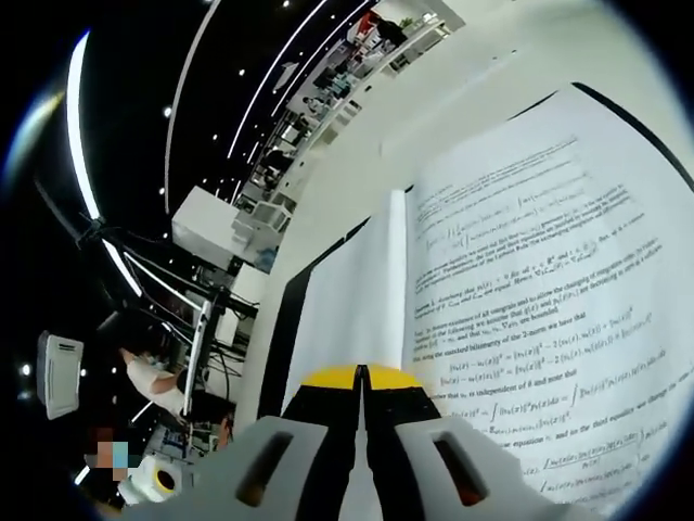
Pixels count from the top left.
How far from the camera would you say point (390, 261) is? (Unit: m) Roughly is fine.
0.16 meters
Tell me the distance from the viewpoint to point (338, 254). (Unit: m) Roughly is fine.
0.27 meters
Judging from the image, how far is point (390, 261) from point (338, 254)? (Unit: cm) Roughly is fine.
11 centimeters
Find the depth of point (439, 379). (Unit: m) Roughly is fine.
0.09 meters
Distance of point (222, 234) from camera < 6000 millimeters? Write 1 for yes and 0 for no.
1
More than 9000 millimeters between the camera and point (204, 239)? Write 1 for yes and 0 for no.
0
